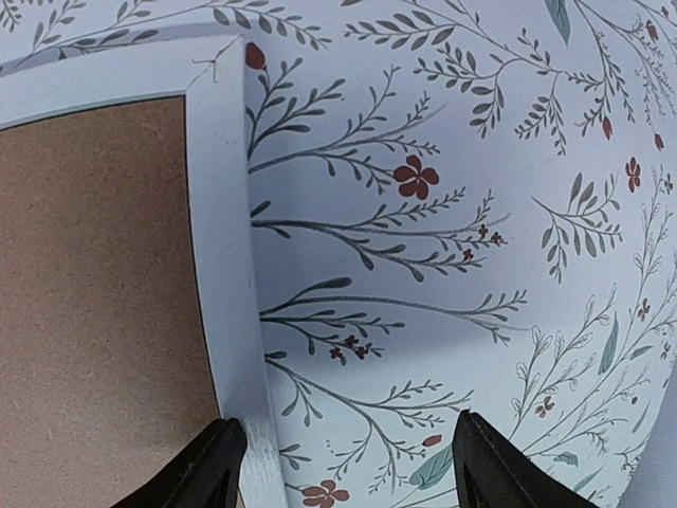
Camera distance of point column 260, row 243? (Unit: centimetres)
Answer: 10.5 centimetres.
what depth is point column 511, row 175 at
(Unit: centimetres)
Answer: 12.1 centimetres.
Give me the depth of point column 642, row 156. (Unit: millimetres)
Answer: 139 millimetres.
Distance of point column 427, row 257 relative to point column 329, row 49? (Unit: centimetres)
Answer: 7.4 centimetres.
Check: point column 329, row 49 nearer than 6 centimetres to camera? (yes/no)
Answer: No.
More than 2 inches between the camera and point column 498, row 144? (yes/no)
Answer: Yes.
